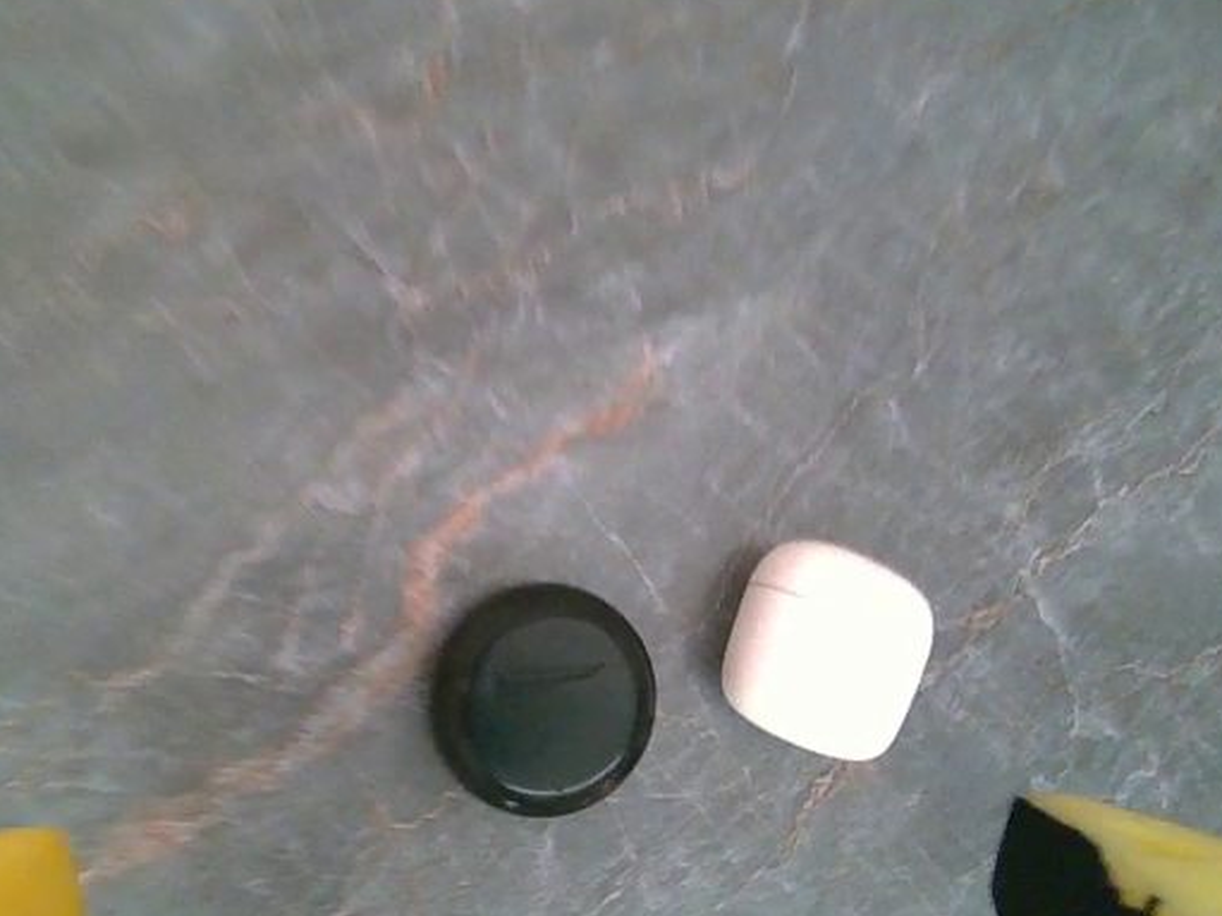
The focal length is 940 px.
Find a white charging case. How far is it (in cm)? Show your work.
Location: (828, 646)
Edge pixels: (791, 743), (863, 558)
Span in pixels = √((863 − 791)² + (743 − 558)²) = 199 px
True span ≈ 4.5 cm
Distance = focal length × true span / span in pixels = 940 × 4.5 / 199 = 21.3 cm
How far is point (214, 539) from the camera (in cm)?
20.1
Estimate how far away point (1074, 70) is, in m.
0.258
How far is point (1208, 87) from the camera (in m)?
0.268
